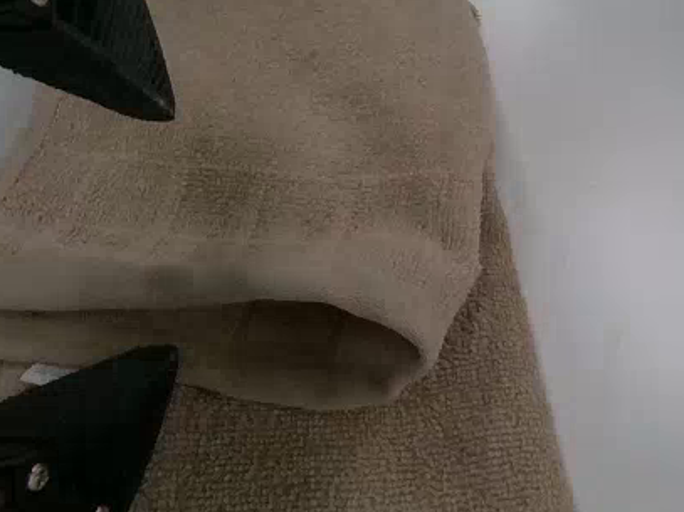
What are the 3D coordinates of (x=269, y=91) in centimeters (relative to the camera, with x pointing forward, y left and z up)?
(25.9, 2.8, 6.4)

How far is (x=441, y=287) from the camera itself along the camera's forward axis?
191 mm

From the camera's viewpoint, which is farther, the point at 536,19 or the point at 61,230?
the point at 536,19

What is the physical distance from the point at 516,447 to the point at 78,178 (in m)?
0.171

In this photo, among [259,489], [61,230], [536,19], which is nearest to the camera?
[259,489]

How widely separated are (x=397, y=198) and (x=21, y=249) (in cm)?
11.8

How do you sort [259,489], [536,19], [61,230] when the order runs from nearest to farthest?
1. [259,489]
2. [61,230]
3. [536,19]

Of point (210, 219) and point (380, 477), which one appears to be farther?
point (210, 219)

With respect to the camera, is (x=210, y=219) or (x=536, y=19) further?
(x=536, y=19)

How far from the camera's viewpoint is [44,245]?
0.217m

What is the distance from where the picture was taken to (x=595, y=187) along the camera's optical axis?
283 mm

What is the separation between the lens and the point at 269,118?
0.815 ft

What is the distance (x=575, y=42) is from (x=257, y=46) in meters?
0.188

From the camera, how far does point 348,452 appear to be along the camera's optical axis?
189 mm

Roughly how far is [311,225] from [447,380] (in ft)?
0.214

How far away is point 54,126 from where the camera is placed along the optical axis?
0.255m

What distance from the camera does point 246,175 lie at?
23.4cm

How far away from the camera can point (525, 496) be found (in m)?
0.181

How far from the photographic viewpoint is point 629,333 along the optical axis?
9.19 inches

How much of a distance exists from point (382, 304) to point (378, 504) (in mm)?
54

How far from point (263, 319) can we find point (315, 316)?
0.053ft

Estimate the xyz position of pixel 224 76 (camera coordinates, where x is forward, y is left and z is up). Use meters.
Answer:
(0.265, 0.046, 0.071)

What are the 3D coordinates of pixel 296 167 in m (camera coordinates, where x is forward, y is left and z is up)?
(0.233, 0.015, 0.031)
